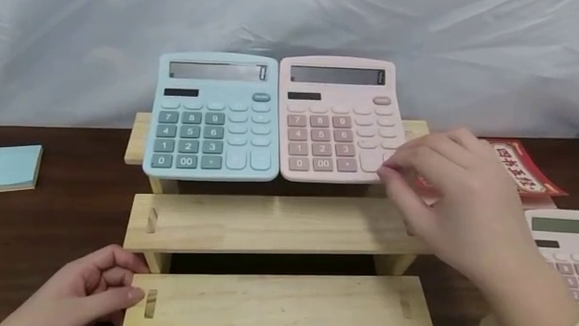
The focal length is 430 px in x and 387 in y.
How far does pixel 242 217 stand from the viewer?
16.63 inches

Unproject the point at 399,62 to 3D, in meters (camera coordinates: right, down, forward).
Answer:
(0.132, -0.134, 0.521)

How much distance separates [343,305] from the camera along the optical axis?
1.423 feet

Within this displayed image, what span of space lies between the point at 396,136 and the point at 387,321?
200 millimetres

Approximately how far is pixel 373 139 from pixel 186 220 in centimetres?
19.8

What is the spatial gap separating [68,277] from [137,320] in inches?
3.11

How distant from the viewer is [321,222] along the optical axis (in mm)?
432

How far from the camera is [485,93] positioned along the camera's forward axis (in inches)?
22.27

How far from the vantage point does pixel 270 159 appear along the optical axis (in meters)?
0.386

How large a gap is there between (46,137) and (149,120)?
311 millimetres

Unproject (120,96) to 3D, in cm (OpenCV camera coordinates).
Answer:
(-24.3, -10.5, 60.4)

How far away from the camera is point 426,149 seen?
1.109 feet

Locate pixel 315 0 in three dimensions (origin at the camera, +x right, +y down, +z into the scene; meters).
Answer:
(0.027, -0.187, 0.445)

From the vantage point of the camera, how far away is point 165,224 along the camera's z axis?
411 mm

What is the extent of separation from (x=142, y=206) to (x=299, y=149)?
0.552ft

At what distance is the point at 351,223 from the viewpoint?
0.434 meters

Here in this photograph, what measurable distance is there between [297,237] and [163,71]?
0.224 m

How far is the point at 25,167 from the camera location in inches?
22.00
